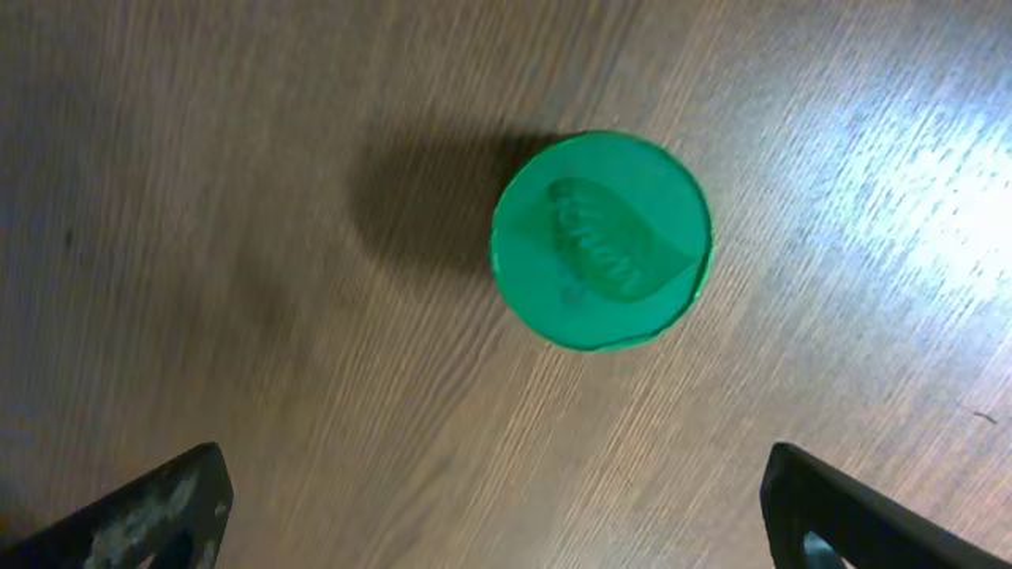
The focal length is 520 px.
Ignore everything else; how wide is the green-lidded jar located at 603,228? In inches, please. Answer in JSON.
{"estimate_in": 2.5}
